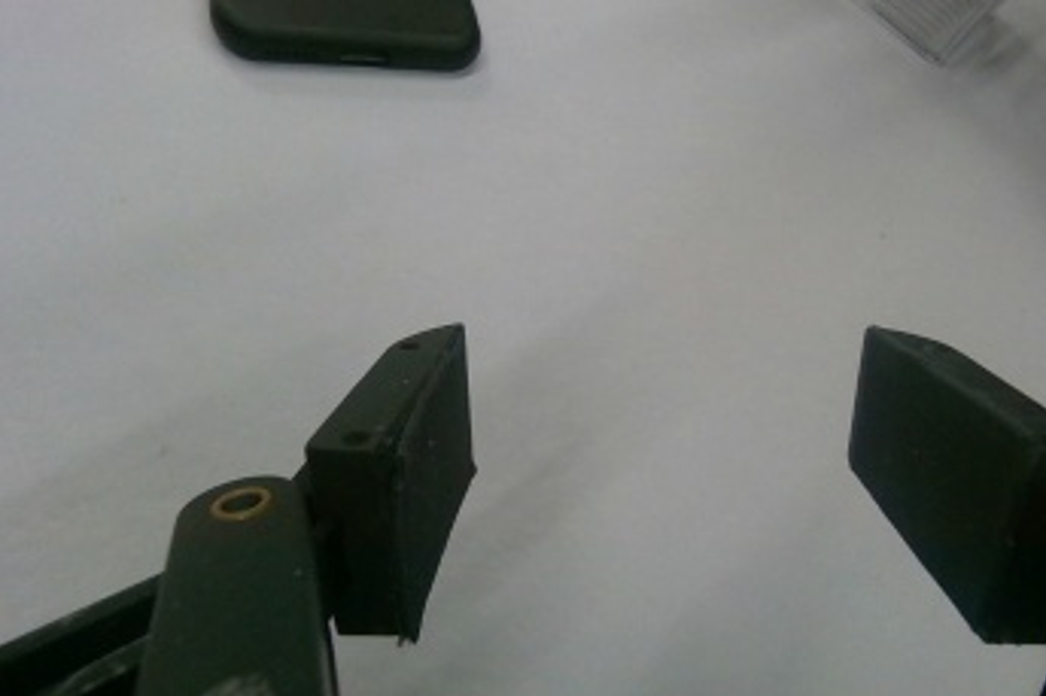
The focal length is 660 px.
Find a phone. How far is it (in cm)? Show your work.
Pixel: (405, 34)
Edges: (217, 34), (478, 34)
Size in the image = 478 − 217 = 261 px
True size ≈ 7.5 cm
Distance from the camera = focal length × true size ÷ size in the image = 660 × 7.5 ÷ 261 = 19.0 cm
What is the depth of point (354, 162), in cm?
18.4
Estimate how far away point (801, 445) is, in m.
0.188
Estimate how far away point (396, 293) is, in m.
0.170
